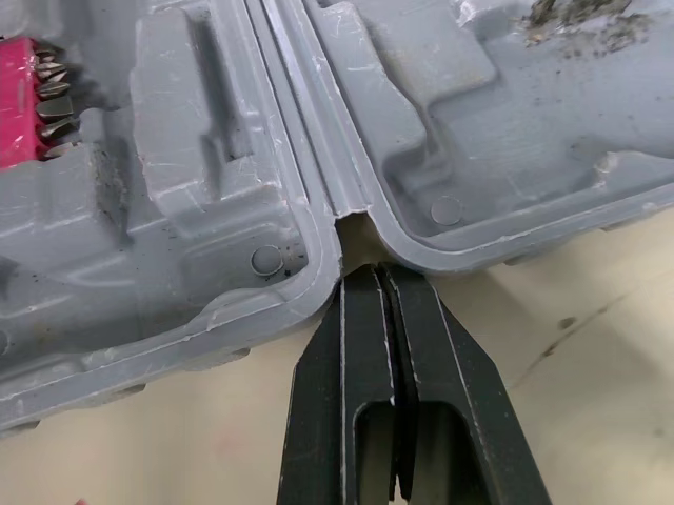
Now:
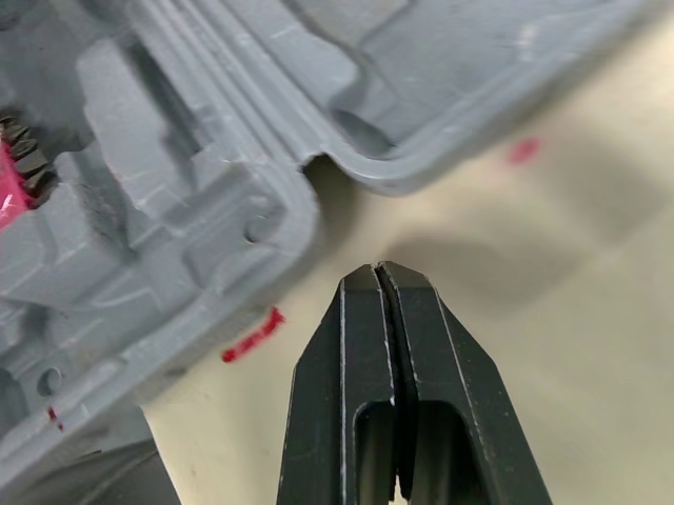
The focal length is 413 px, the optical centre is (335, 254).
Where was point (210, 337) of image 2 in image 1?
moved
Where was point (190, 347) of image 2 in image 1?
moved
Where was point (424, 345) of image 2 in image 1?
on the gripper
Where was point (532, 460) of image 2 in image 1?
on the gripper
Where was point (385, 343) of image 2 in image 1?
on the gripper
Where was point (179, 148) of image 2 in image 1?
moved
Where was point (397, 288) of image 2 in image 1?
on the gripper
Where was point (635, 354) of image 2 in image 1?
out of view
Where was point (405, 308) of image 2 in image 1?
on the gripper
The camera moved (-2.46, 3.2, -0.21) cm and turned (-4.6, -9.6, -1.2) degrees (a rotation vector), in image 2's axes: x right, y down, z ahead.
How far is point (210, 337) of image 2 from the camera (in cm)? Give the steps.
Match in image 1: it moved, so can't triangulate
Depth by eye ≈ 9.3 cm
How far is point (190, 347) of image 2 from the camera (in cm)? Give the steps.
Match in image 1: it moved, so can't triangulate
Depth by eye ≈ 9.1 cm
